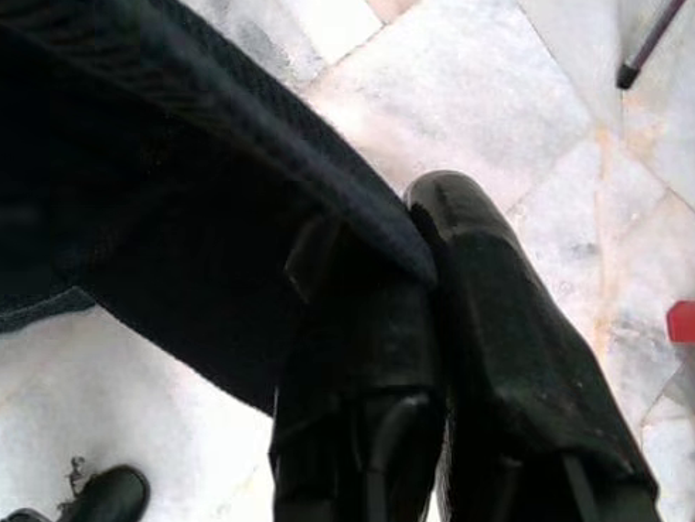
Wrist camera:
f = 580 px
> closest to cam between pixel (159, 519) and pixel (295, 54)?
pixel (159, 519)
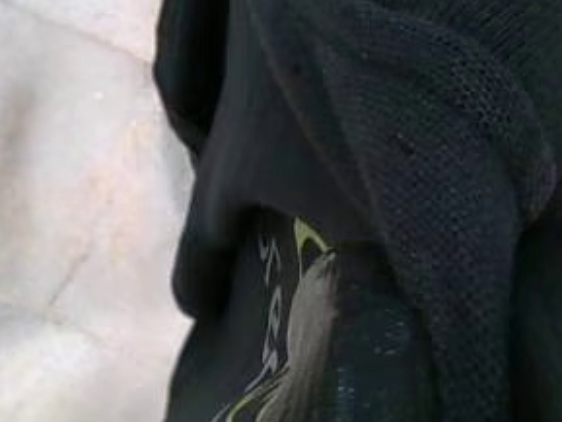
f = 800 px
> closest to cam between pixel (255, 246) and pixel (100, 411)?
pixel (255, 246)
